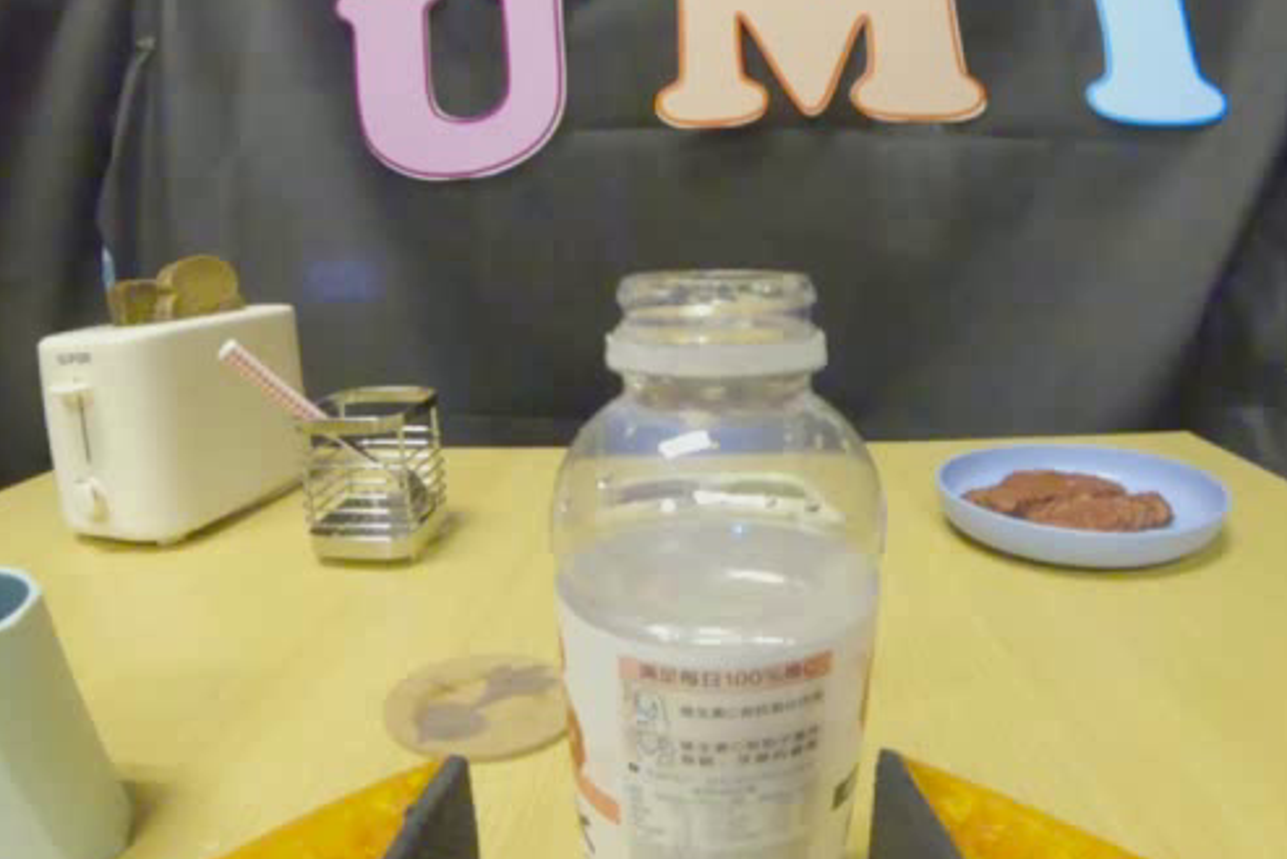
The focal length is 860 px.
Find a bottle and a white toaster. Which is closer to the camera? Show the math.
Bottle: pixel (719, 507), depth ≈ 13.2 cm
White toaster: pixel (173, 437), depth ≈ 49.2 cm
Depths: 13.2 < 49.2
Closer to the camera: bottle
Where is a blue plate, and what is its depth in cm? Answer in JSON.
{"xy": [1149, 476], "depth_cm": 53.9}
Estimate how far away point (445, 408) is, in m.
0.94
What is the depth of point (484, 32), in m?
0.83
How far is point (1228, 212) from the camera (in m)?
0.74
